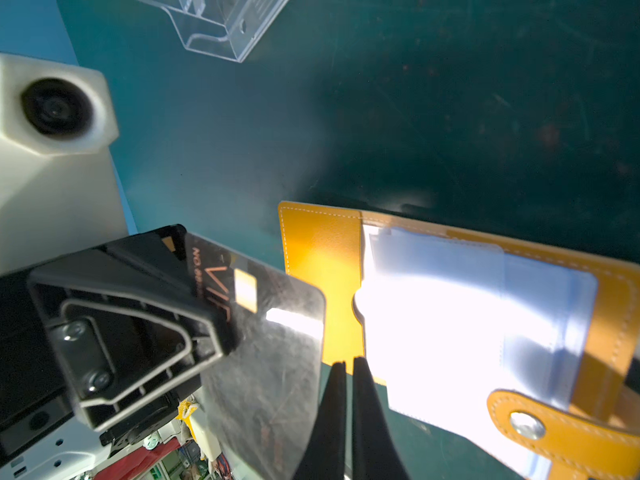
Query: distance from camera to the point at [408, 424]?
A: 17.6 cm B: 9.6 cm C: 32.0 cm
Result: A
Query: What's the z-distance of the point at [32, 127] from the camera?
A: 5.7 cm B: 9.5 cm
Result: B
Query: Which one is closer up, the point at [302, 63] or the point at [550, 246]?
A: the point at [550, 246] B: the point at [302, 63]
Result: A
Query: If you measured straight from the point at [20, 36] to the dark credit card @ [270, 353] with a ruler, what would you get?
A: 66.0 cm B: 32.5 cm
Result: A
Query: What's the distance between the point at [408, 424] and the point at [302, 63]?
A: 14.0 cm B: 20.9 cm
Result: B
